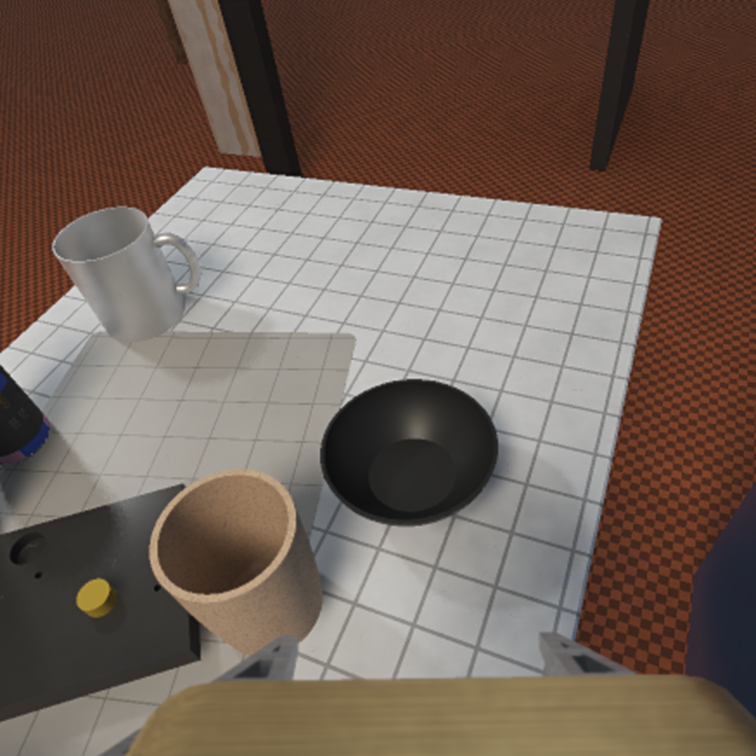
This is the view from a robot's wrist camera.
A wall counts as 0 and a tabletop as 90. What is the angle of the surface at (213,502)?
Roughly 1 deg
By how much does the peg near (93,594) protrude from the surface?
Roughly 0.4 in
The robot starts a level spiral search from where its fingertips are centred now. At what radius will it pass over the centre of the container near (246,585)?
Roughly 5.5 in
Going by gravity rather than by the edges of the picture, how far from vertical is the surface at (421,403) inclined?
Roughly 36 deg
